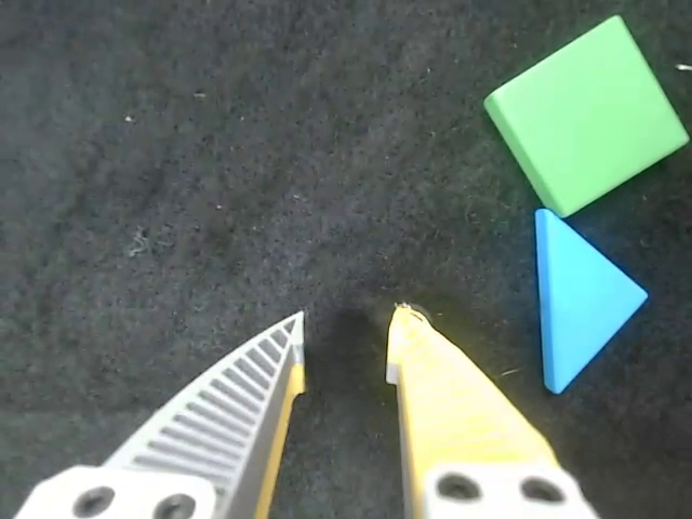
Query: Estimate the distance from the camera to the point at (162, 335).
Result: 136 mm
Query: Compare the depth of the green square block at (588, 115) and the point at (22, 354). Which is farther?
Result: the point at (22, 354)
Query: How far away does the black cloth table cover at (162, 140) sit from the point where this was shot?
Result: 130 mm
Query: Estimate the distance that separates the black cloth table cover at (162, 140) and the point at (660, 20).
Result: 130 mm
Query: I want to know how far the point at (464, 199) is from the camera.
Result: 128 mm
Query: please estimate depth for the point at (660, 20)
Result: 123 mm
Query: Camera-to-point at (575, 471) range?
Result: 135 mm
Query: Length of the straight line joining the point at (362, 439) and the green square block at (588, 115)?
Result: 101 mm
